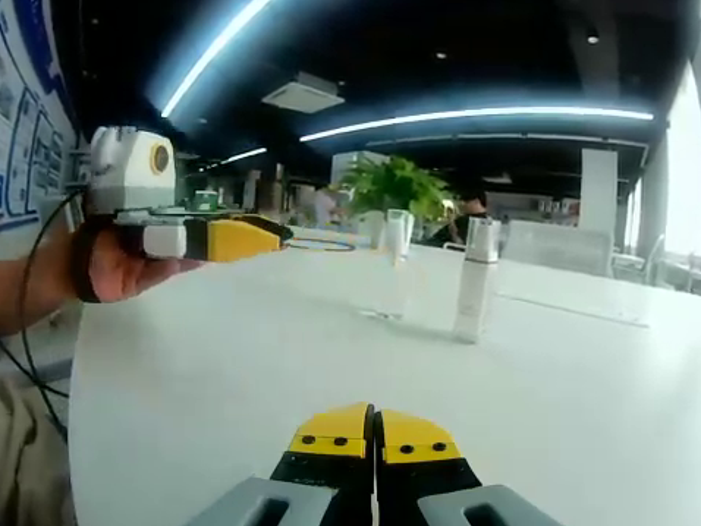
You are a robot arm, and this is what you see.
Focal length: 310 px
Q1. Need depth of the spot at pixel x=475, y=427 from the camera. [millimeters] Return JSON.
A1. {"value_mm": 154}

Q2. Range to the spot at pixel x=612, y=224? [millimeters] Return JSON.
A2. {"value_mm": 3598}

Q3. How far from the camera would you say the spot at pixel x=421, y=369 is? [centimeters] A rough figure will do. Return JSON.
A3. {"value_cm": 23}

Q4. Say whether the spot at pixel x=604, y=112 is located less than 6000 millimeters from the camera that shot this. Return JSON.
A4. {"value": true}

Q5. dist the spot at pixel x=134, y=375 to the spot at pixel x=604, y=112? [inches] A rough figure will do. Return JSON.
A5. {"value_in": 172}

